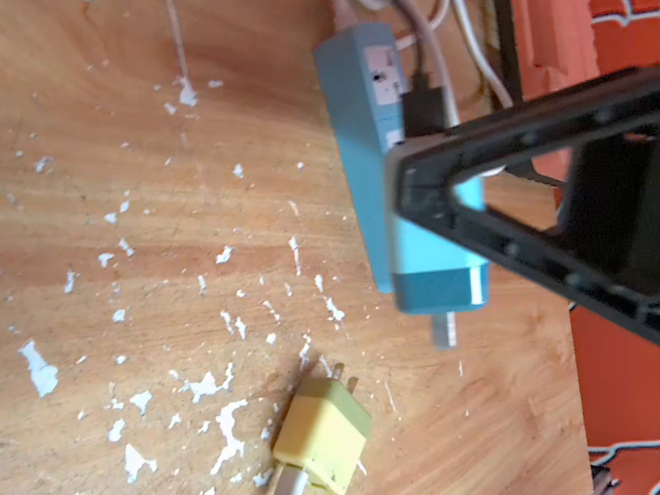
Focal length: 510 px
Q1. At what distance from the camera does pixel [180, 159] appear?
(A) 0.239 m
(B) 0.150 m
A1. A

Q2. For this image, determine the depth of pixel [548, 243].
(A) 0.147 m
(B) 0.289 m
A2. A

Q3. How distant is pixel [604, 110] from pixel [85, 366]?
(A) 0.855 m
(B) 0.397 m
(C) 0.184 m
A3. C

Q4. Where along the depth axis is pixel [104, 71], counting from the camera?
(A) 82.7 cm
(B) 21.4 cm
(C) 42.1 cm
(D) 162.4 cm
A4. B

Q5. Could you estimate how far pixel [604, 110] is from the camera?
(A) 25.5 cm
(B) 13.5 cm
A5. B

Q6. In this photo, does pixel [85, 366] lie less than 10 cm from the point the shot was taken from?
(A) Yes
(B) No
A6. B

